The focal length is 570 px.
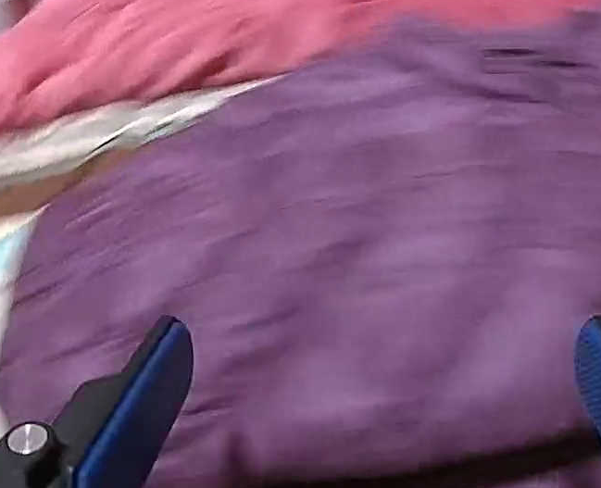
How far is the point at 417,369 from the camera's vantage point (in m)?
0.178

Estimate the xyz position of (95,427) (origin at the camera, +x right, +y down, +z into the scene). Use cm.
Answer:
(-3.2, 2.8, 8.1)

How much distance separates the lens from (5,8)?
1809 mm

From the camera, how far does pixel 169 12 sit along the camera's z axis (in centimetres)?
63.9

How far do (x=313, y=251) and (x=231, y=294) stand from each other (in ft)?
0.121

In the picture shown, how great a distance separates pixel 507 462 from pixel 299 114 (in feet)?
0.762

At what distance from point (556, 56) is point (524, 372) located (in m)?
0.260

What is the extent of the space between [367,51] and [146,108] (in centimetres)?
18.7

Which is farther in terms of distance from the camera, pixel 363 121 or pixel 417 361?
pixel 363 121

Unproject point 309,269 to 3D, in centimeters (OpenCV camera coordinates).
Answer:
(0.3, 1.0, 22.1)

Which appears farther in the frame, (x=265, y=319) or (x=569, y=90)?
(x=569, y=90)

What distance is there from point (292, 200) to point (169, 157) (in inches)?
4.07

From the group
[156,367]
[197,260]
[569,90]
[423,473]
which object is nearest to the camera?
[156,367]

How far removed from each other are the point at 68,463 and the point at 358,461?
115mm

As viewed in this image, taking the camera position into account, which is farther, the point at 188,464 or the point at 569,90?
the point at 569,90

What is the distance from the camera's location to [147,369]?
95 mm

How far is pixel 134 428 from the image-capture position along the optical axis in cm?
8.7

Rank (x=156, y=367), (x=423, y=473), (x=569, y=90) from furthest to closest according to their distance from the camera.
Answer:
(x=569, y=90) → (x=423, y=473) → (x=156, y=367)

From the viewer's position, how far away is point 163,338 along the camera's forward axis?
10.3 cm

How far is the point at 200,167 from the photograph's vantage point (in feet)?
1.018

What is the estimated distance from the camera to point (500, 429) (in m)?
0.162

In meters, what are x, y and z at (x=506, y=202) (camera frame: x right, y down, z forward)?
(0.083, -0.016, 0.222)

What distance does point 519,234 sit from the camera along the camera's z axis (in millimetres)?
205
